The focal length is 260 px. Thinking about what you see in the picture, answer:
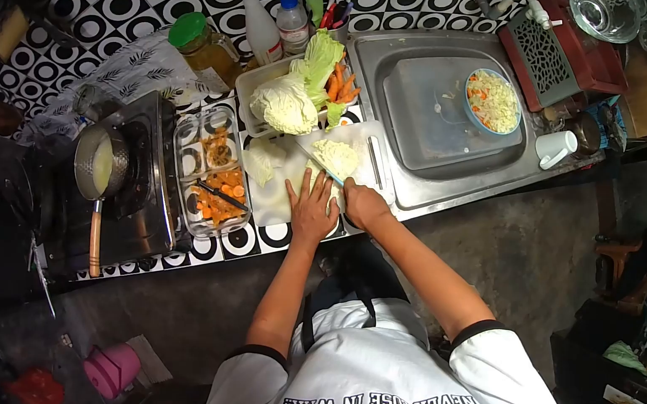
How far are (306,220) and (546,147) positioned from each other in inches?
29.13

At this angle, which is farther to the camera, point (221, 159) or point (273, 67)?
point (221, 159)

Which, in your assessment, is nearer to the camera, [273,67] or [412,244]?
[412,244]

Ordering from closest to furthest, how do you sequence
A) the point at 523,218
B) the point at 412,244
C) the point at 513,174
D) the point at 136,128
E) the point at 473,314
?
the point at 473,314 < the point at 412,244 < the point at 136,128 < the point at 513,174 < the point at 523,218

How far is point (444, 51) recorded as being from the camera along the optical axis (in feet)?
1.915

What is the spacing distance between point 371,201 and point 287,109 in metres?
0.230

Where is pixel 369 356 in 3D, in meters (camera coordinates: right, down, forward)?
(0.058, 0.215, 0.309)

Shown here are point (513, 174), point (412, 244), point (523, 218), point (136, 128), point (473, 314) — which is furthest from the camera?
point (523, 218)

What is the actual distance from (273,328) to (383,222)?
263 millimetres

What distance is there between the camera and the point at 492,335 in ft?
0.758

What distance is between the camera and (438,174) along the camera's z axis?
26.01 inches

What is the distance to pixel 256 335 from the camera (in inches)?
13.34

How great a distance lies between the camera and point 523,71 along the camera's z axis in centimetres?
53.7

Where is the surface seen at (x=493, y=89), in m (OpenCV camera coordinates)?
(0.404, -0.273, 0.480)

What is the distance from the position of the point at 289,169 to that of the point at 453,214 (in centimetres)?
121.0

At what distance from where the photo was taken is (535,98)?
1.736ft

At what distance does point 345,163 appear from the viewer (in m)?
0.576

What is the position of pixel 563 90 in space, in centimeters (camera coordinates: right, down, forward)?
(62.1, -29.5, 40.7)

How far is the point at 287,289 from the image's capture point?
0.442 meters

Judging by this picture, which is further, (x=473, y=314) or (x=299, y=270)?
(x=299, y=270)

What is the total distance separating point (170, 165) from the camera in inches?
21.48

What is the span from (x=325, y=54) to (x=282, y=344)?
0.523 metres

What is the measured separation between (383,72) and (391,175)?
304 mm
